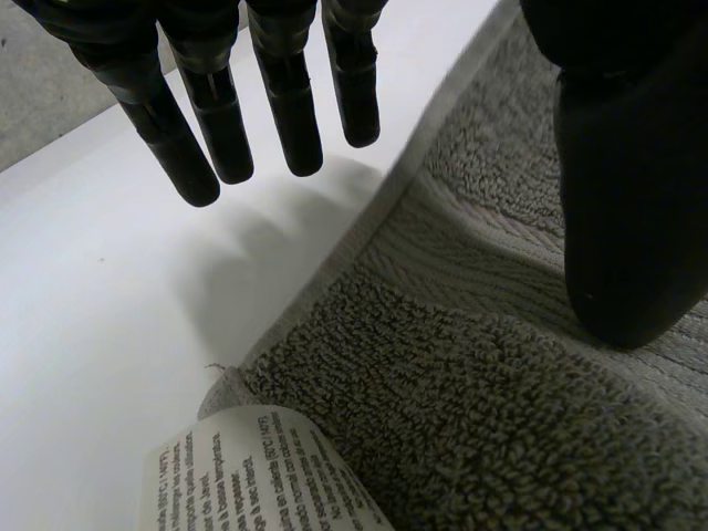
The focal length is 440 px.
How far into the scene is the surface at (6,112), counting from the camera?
46.8 cm
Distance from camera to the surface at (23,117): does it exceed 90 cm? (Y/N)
N
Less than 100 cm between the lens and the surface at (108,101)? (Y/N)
Y
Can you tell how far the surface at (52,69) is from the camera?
47.7 cm
